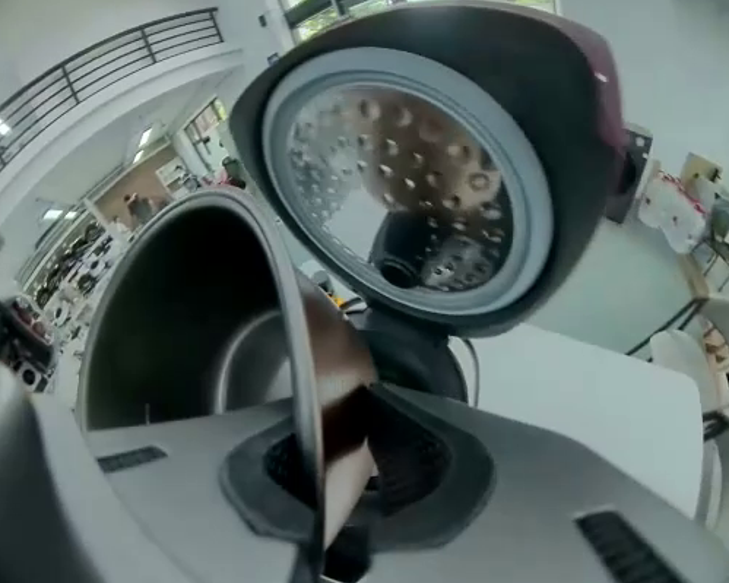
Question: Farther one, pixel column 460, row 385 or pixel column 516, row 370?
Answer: pixel column 516, row 370

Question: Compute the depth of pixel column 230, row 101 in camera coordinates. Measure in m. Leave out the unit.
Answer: 3.134

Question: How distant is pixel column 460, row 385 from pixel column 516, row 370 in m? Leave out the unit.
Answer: 0.230

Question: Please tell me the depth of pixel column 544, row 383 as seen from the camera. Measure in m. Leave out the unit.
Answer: 0.329

